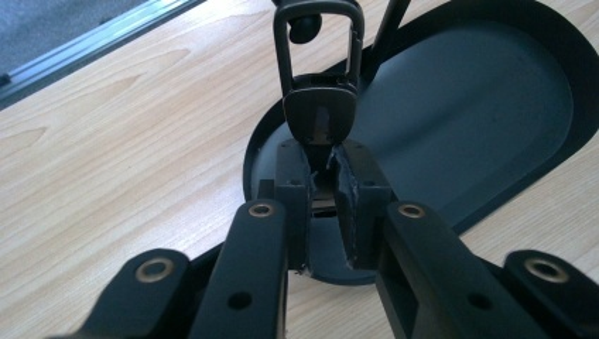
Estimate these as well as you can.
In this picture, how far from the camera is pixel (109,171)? 0.256 m
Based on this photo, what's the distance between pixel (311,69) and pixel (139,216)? 0.191 m
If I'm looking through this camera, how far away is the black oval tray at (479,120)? 0.255 m
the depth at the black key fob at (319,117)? 0.120 m
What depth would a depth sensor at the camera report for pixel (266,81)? 0.274 m
